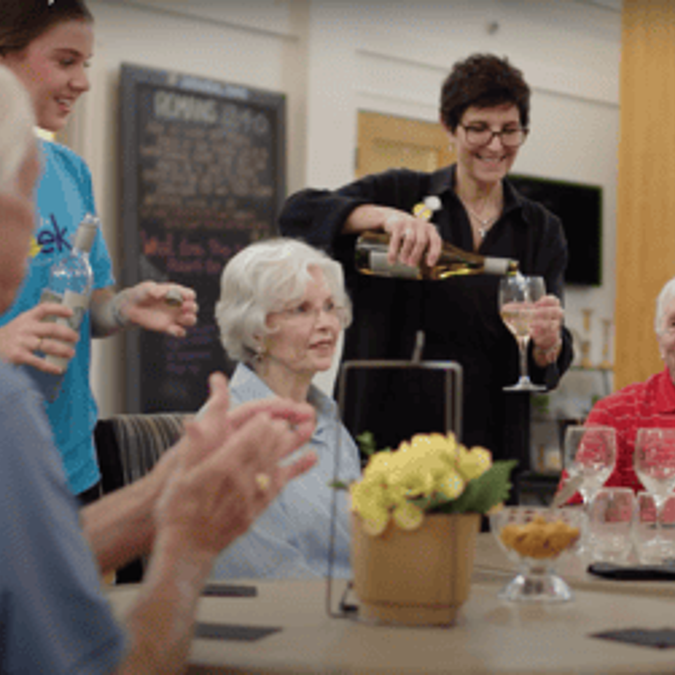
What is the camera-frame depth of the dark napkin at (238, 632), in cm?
156.3
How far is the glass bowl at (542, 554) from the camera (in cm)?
182.7
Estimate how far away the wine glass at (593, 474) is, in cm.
239.6
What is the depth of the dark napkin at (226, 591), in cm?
189.3
